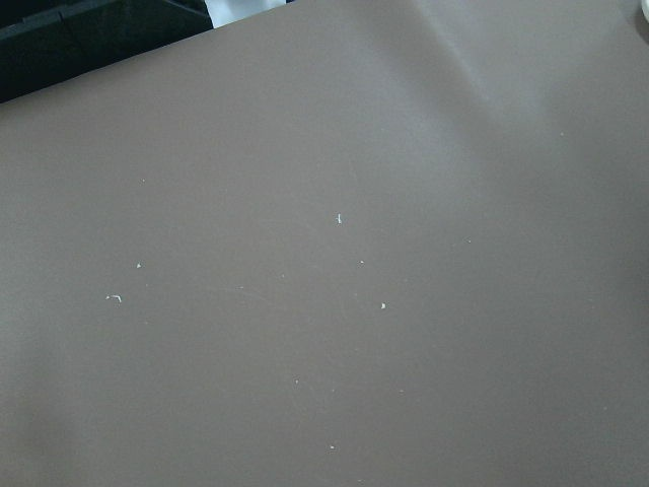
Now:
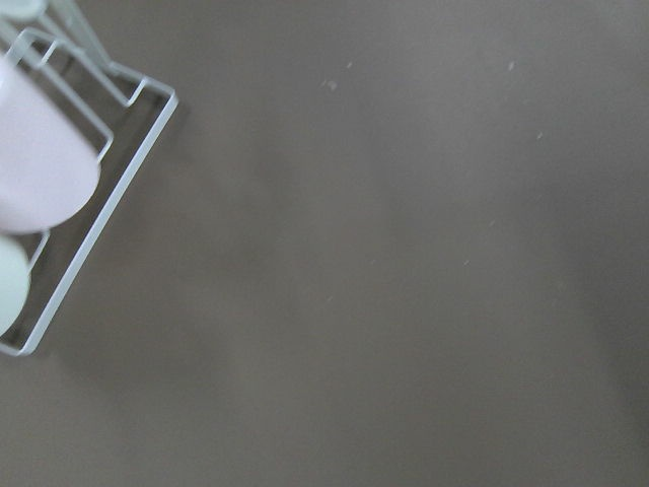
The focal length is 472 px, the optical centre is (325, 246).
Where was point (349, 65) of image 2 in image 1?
[134, 270]
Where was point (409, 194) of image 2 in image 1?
[219, 427]
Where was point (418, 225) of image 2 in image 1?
[234, 470]
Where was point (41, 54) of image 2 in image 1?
out of view
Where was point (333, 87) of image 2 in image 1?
[115, 304]
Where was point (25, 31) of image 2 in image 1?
out of view
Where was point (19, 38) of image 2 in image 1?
out of view
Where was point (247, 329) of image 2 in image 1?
out of view
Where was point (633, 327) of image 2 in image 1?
out of view
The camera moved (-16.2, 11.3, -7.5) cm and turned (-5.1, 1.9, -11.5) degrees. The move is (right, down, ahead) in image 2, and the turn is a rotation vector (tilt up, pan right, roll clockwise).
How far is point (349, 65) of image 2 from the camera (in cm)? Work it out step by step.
Same point in image 1: (134, 270)
Lens distortion: small
Without the rotation = (134, 270) rotated by (5.1, -1.9, 11.5) degrees = (118, 187)
Disparity in x = 118 − 349 = -231 px
Pixels from centre = 118 − 325 = -207 px
Depth = (focal length × move right − pixels from centre × move ahead) ÷ disparity = (472 × (-16.2) − (-207) × (-7.5)) ÷ (-231) = (-7646.4 − 1552.5) ÷ (-231) = -9198.9 ÷ (-231) = 39.8 cm
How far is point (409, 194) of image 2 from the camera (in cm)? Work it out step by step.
Same point in image 1: (219, 427)
Lens distortion: small
Without the rotation = (219, 427) rotated by (5.1, -1.9, 11.5) degrees = (176, 356)
Disparity in x = 176 − 409 = -233 px
Pixels from centre = 176 − 325 = -149 px
Depth = (focal length × move right − pixels from centre × move ahead) ÷ disparity = (472 × (-16.2) − (-149) × (-7.5)) ÷ (-233) = (-7646.4 − 1117.5) ÷ (-233) = -8763.9 ÷ (-233) = 37.6 cm
